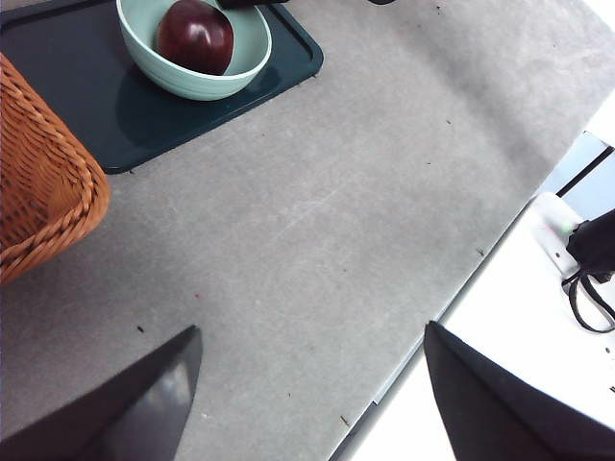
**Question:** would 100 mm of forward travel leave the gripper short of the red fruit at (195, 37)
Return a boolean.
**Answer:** True

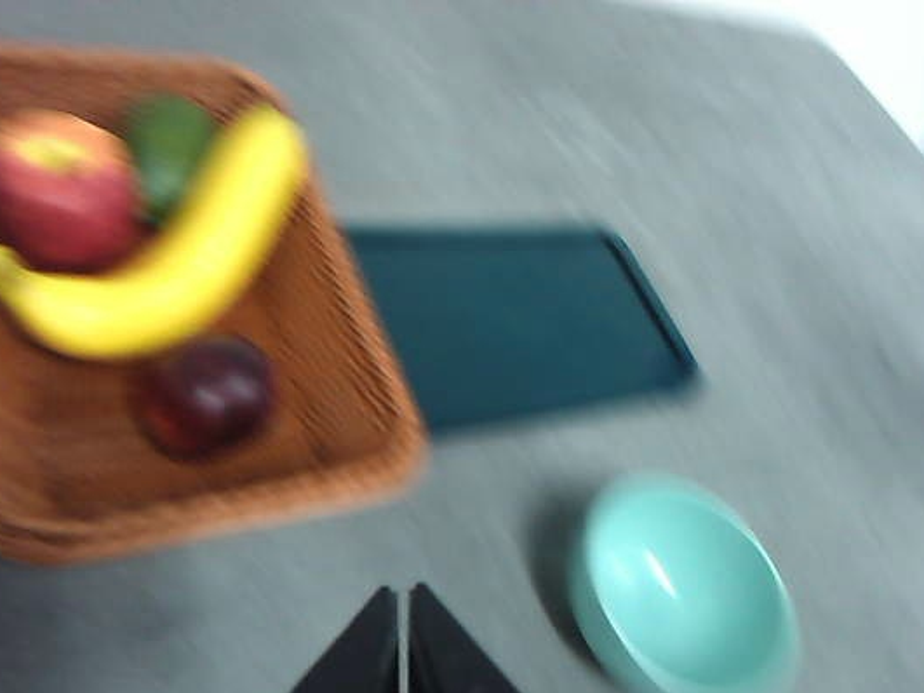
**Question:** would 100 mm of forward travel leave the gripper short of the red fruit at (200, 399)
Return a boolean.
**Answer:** True

